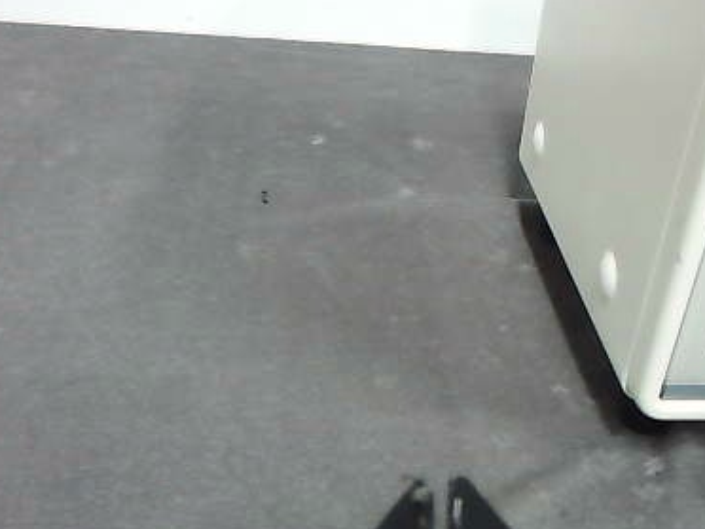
farther from camera (the spot at pixel column 59, row 526 vs the spot at pixel column 289, row 412):
The spot at pixel column 289, row 412.
3D distance between the spot at pixel column 144, row 505 and the spot at pixel column 289, row 412:
61 millimeters.
which nearer the spot at pixel column 144, row 505 or the spot at pixel column 42, row 211:
The spot at pixel column 144, row 505.
the spot at pixel column 146, row 383 camera distance:
325 millimeters.
the spot at pixel column 298, row 492 distance from lens:
280 millimeters.
